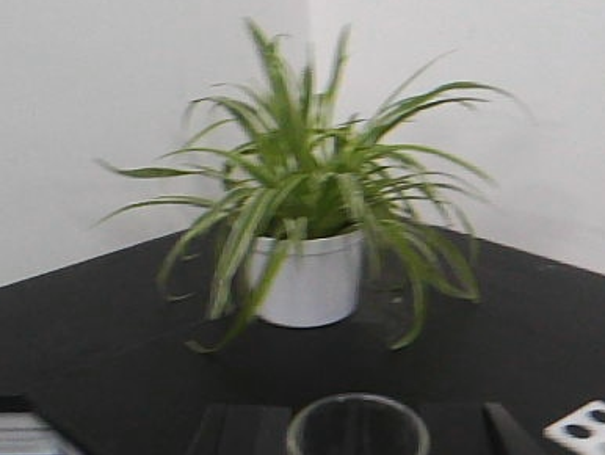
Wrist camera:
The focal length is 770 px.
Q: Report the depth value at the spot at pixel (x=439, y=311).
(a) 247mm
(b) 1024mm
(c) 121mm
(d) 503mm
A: b
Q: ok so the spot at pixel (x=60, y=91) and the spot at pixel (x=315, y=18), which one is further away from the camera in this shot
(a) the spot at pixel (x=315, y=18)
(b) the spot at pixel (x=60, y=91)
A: a
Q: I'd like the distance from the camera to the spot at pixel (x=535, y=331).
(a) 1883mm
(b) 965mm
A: b
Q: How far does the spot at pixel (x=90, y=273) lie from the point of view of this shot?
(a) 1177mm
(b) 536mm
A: a
